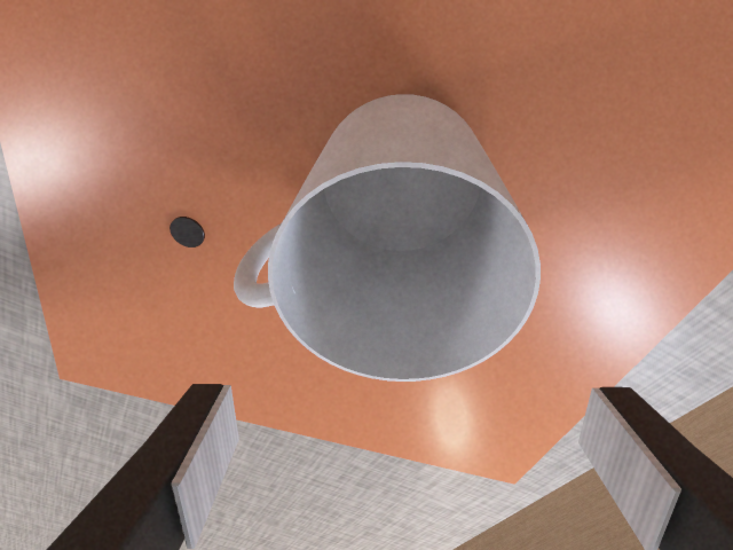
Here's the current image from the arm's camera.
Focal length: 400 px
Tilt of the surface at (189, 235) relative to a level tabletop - 0°
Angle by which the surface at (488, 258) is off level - 89°
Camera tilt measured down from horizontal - 55°
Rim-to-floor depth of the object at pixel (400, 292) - 3.8 in
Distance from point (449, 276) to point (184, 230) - 6.3 in
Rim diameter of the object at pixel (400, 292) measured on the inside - 3.5 in
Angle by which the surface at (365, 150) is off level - 89°
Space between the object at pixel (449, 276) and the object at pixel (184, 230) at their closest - 2.3 in
